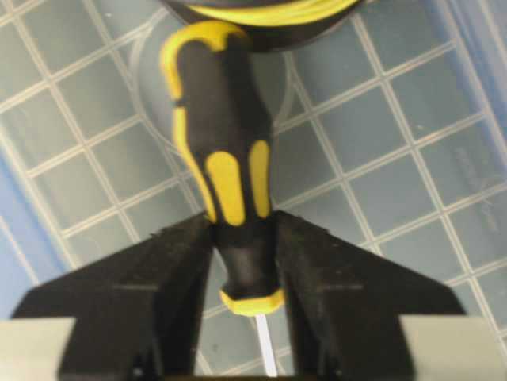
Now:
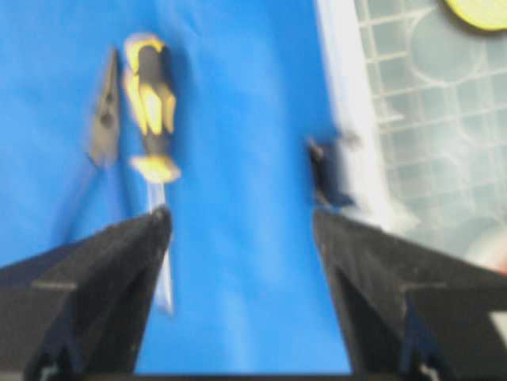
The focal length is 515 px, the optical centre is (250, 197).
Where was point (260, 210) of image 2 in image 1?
out of view
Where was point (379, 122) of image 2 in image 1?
hidden
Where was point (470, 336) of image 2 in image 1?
on the gripper
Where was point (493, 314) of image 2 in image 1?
on the gripper
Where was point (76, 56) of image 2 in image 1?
out of view
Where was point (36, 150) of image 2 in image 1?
out of view
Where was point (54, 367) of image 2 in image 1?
on the gripper
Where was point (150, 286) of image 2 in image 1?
on the gripper
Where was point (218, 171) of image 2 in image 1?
out of view
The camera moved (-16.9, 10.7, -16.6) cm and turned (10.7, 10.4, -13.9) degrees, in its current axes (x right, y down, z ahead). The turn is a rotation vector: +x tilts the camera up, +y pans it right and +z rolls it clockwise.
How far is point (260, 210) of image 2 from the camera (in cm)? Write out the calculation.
Match in image 1: out of view, so can't triangulate
Estimated depth ≈ 33.7 cm
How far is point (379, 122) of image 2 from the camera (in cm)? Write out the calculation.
Match in image 1: hidden, so can't triangulate
Estimated depth ≈ 34.5 cm
